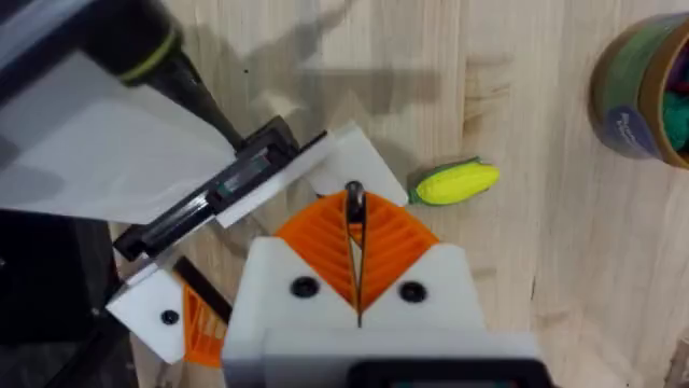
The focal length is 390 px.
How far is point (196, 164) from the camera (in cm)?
17.0
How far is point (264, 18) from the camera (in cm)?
35.9
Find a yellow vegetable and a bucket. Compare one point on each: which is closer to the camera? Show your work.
Yellow vegetable: at (455, 180), depth ≈ 38.0 cm
Bucket: at (646, 87), depth ≈ 31.2 cm
Compare the depths: 31.2 < 38.0
Answer: bucket
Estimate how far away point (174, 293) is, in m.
0.224
